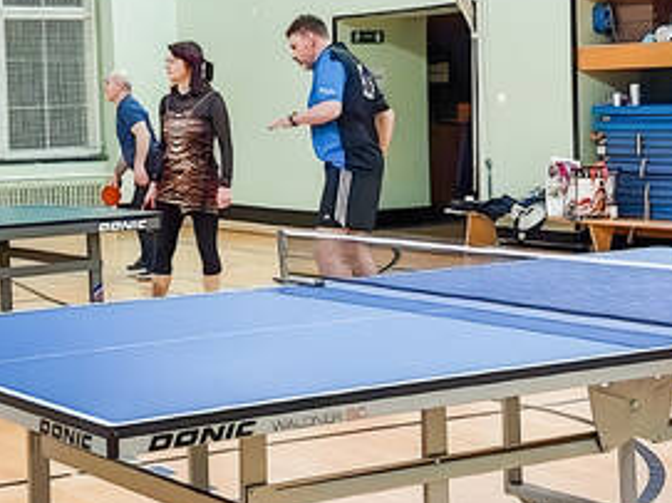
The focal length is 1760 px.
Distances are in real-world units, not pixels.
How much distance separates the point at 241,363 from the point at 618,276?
142 centimetres

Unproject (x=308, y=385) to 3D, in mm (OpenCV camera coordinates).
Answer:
(-43, 213, 2795)

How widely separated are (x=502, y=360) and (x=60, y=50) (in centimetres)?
1398

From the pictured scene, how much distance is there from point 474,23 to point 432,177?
2709 mm

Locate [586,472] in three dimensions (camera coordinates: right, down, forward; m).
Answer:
(0.76, 0.67, 5.33)

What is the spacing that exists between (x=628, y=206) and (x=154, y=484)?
9077 millimetres

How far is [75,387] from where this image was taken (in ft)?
9.32

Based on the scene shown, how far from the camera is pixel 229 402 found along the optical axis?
8.73 ft

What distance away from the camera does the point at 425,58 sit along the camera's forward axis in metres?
15.3

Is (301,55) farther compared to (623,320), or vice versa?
(301,55)

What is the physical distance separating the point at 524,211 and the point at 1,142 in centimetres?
589

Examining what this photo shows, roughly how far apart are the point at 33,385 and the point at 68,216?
4750 millimetres

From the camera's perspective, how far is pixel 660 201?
11579 millimetres

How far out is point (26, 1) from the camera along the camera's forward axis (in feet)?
53.6

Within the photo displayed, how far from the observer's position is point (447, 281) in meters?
4.14

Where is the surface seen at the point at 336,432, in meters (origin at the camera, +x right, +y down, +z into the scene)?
(0.00, 0.63, 6.09)

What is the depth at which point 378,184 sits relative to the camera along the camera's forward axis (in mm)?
8626

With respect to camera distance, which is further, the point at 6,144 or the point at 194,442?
the point at 6,144

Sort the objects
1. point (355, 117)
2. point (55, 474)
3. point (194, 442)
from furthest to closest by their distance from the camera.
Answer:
1. point (355, 117)
2. point (55, 474)
3. point (194, 442)

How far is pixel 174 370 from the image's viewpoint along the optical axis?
3.00 m

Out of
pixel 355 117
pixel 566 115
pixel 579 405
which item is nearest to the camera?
pixel 579 405

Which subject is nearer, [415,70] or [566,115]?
[566,115]

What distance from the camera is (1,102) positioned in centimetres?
1623
